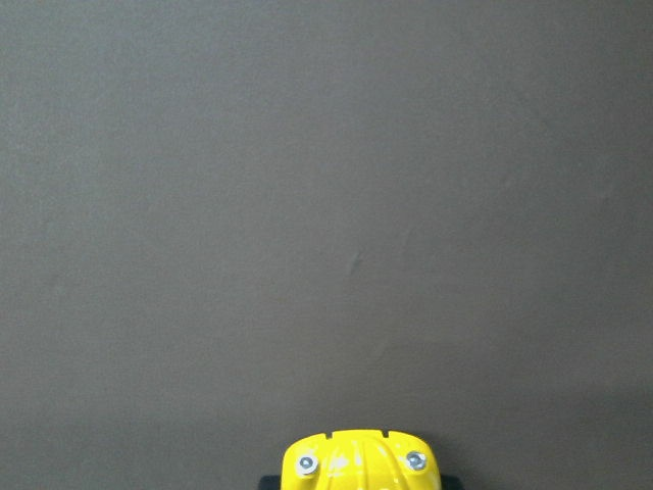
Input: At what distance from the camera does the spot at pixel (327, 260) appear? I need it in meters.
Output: 0.166m from the camera.
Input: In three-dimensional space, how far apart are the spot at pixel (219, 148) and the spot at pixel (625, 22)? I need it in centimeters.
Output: About 15.7cm, straight-line.
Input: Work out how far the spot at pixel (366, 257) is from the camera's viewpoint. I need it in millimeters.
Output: It's 167mm away.
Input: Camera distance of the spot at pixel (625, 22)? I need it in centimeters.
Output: It's roughly 17.5cm from the lens.
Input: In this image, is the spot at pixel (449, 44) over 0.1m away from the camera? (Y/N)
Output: Y
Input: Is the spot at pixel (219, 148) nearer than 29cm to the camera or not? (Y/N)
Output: Y
